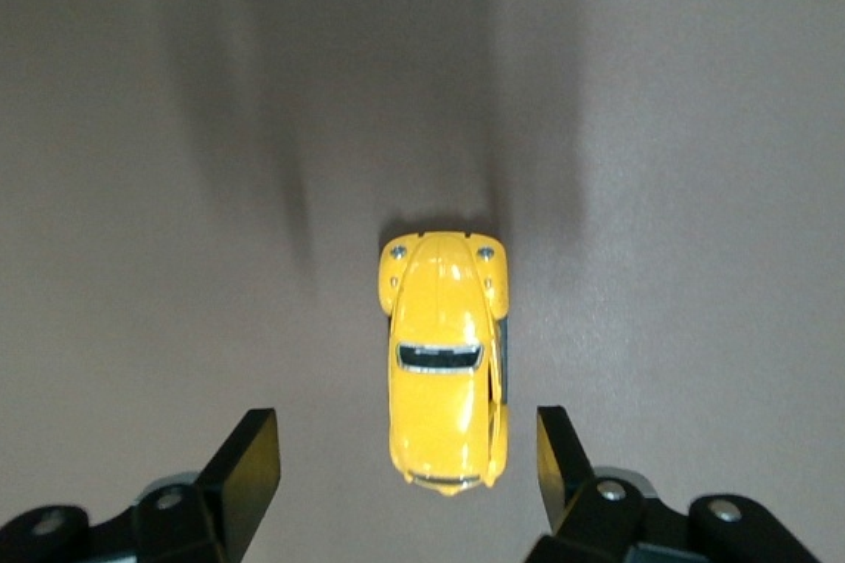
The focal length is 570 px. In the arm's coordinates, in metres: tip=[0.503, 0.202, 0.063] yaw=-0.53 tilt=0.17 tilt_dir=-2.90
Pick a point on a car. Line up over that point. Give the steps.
Car: pixel (446, 363)
Spot straight below the gripper: (420, 385)
Gap right in the picture ≈ 0.009 m
Gap up in the picture ≈ 0.009 m
Picture right, in the arm's axes = (cos(yaw), sin(yaw)) = (cos(-0.53), sin(-0.53)) = (0.863, -0.506)
Picture up, in the arm's axes = (-sin(yaw), cos(yaw)) = (0.506, 0.863)
Move = gap right · picture right + gap up · picture up = 0.009 · (0.863, -0.506) + 0.009 · (0.506, 0.863) = (0.012, 0.003) m
Target = tip + move = (0.503, 0.202) + (0.012, 0.003) = (0.515, 0.205) m
Distance to move = √(0.012² + 0.003²) = 0.012 m
Lined up already (within 0.02 m)? 0.012 < 0.02, so yes
